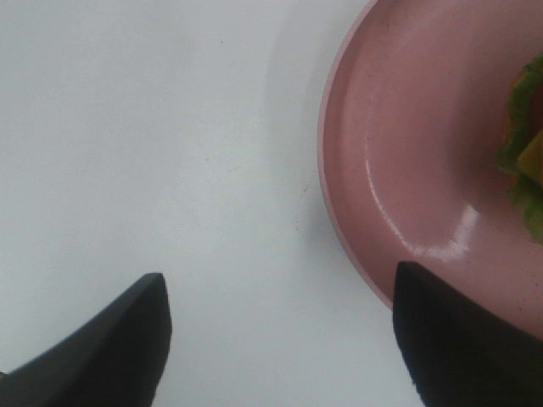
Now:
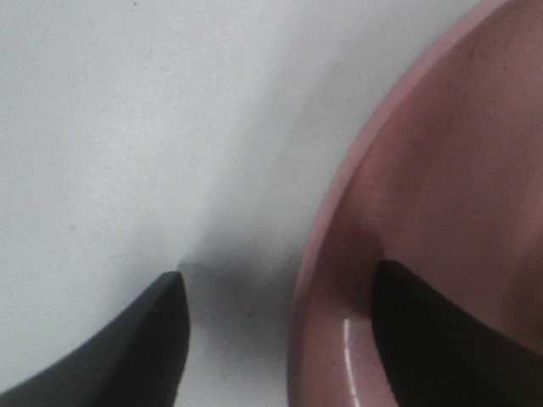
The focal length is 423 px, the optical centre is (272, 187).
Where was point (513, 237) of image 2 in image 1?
[432, 121]
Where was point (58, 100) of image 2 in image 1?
[193, 101]
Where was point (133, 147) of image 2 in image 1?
[229, 116]
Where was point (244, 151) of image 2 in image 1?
[283, 107]
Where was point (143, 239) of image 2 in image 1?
[241, 162]
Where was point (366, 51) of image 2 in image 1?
[334, 44]
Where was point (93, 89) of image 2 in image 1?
[208, 92]
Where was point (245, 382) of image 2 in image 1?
[306, 233]
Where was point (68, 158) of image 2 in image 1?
[200, 128]
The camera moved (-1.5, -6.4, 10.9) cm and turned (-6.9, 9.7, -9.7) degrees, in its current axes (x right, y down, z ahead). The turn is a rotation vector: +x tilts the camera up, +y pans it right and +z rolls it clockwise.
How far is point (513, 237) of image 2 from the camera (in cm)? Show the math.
In image 1: (432, 121)
Lens distortion: small
With the camera's turn undone = (432, 121) rotated by (6.9, -9.7, 9.7) degrees = (370, 94)
Parallax in x = 370 − 513 = -143 px
Pixels from centre = 370 − 272 = 98 px
Depth = (focal length × move right − pixels from centre × move ahead) ÷ parallax = (423 × (-1.5) − 98 × 10.9) ÷ (-143) = (-634.5 − 1068.2) ÷ (-143) = -1702.7 ÷ (-143) = 11.9 cm
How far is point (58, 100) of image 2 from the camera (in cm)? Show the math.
In image 1: (193, 101)
Lens distortion: small
With the camera's turn undone = (193, 101) rotated by (6.9, -9.7, 9.7) degrees = (134, 22)
Parallax in y = 22 − 100 = -78 px
Pixels from centre = 22 − 187 = -165 px
Depth = (focal length × move down − pixels from centre × move ahead) ÷ parallax = (423 × (-6.4) − (-165) × 10.9) ÷ (-78) = (-2707.2 − (-1798.5)) ÷ (-78) = -908.7 ÷ (-78) = 11.7 cm
